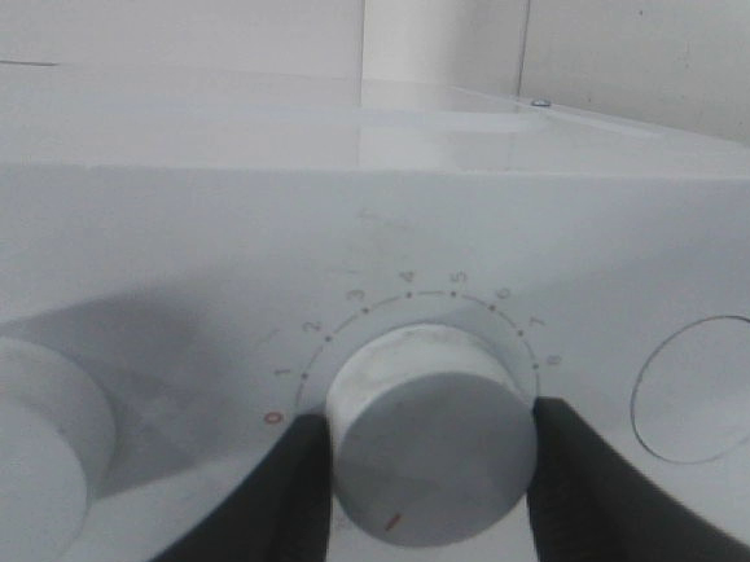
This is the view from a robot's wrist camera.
How far from the tips of my gripper is the round button seen at (706, 387)? Tell me briefly. -> Estimated at 6.5 cm.
What would it take, sideways and vertically, for the arm to point at the red tick seen at (397, 521)? Answer in a sentence. -> Shift it 0.4 cm left and 0.6 cm down.
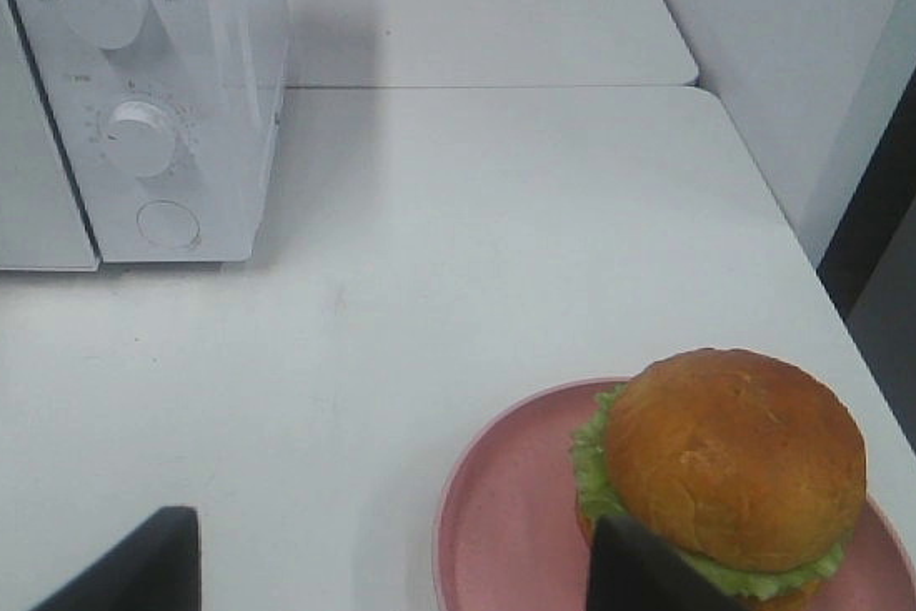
How far from the tips of my gripper is the burger seen at (735, 458)? Tell me briefly. -> Estimated at 21.6 cm.
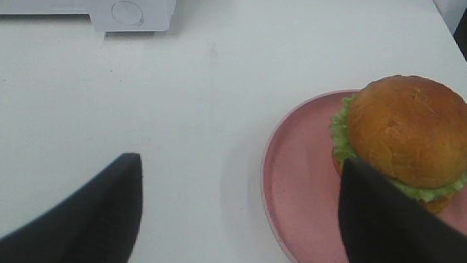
How far from the tips of my gripper is the pink plate seen at (298, 182)? Tell me briefly. -> Estimated at 25.4 cm.
